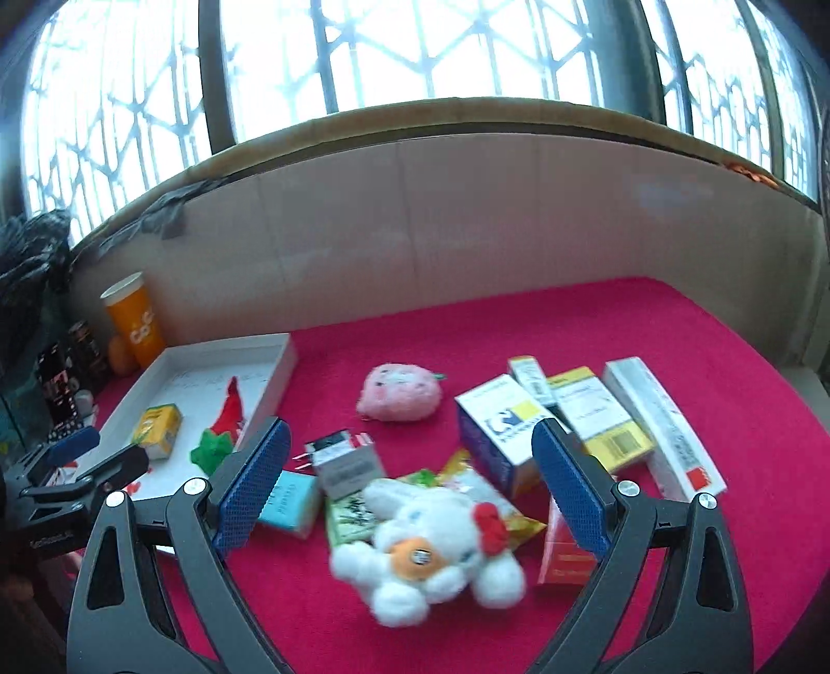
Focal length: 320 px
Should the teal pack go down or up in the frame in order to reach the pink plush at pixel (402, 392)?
up
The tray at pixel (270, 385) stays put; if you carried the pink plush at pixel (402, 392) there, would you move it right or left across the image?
left
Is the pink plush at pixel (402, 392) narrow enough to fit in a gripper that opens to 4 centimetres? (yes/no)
no
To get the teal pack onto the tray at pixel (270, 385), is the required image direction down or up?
up
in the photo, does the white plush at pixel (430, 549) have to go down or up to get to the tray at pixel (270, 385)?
up
